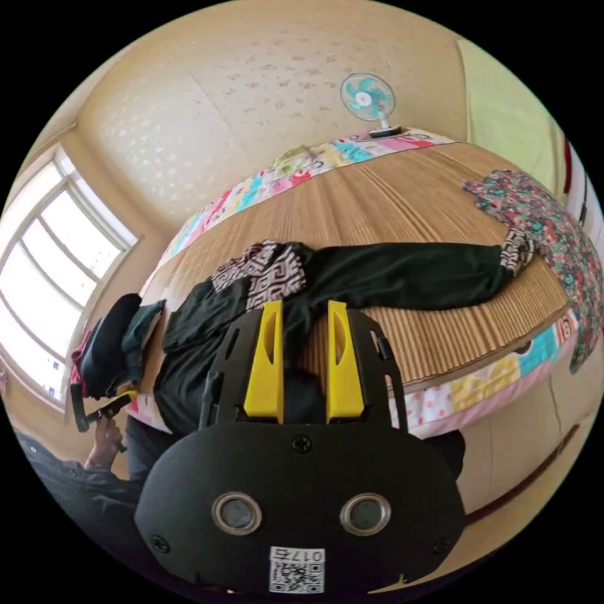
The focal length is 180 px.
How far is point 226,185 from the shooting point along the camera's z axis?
4.240ft

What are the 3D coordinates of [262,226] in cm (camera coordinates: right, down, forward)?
(-13.0, -29.7, 58.7)

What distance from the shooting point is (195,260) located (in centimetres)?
73.3

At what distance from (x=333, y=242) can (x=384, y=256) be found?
0.131 meters

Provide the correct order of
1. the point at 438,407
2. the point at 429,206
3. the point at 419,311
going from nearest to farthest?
the point at 438,407 < the point at 419,311 < the point at 429,206

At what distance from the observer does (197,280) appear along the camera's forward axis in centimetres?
60.3

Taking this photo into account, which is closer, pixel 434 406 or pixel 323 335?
pixel 434 406

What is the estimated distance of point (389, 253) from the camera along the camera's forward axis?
28.4 cm

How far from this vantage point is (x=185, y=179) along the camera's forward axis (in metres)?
1.171

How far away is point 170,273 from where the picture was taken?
0.851 meters

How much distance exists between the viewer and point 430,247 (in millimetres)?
251

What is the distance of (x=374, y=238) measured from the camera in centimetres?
32.7

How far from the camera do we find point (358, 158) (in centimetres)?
61.3

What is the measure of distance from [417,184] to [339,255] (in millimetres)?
358

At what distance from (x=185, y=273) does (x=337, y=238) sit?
69.8 cm

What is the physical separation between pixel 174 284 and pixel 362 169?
96.1cm

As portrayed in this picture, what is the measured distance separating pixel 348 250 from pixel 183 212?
1950mm

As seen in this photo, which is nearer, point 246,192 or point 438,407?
point 438,407

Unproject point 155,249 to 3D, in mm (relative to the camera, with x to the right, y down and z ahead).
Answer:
(-1572, -645, 1478)

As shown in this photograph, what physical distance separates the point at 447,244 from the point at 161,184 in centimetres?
215.5

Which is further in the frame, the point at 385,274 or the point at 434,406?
the point at 385,274

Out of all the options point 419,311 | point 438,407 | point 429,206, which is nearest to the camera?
point 438,407

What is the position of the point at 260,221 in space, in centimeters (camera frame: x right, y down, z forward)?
(-14.9, -33.4, 62.1)
